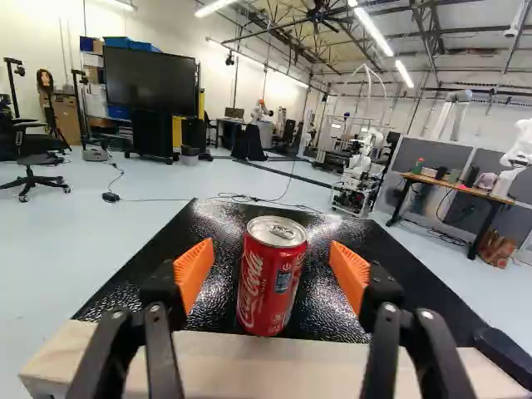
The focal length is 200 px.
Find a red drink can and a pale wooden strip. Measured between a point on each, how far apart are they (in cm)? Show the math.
Red drink can: pixel (273, 278), depth ~ 16.2 cm
Pale wooden strip: pixel (274, 358), depth ~ 17.4 cm
Offset across the image ~ 7.4 cm
Depth offset = 17.4 - 16.2 = 1.2 cm
Straight-line distance = sqrt(offset across the image**2 + depth offset**2) = sqrt(7.4**2 + 1.2**2) = 7.5 cm
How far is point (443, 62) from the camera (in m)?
5.649
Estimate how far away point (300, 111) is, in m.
7.386
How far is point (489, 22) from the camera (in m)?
3.922
